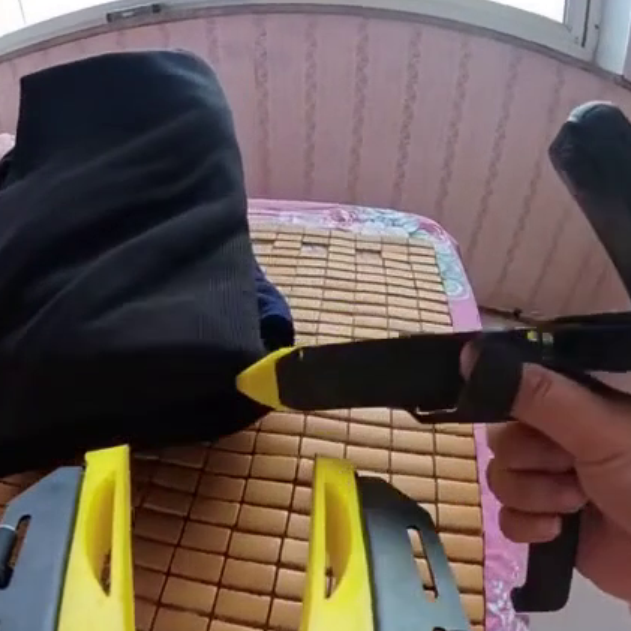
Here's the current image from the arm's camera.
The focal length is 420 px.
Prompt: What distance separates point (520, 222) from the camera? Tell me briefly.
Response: The scene depth at point (520, 222) is 1.44 m.

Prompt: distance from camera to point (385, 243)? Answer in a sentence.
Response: The distance from the camera to point (385, 243) comes out to 0.76 m.

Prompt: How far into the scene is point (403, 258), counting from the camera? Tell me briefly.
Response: Point (403, 258) appears at a camera distance of 0.73 m.

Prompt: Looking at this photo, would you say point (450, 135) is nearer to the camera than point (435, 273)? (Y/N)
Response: N

